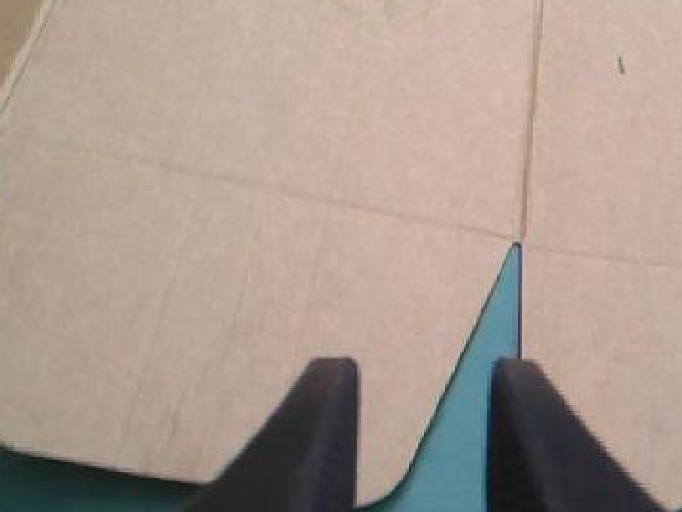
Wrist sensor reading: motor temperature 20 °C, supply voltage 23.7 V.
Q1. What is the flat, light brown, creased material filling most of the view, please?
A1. A sheet of cardboard

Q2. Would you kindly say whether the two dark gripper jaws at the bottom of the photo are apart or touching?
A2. The two gripper jaws are apart, with a gap between them.

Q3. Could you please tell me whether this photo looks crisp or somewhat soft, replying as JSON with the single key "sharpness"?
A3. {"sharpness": "somewhat soft"}

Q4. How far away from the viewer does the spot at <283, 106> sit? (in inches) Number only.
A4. 13.7

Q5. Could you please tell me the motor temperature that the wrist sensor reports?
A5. The reported motor temperature is 20 °C.

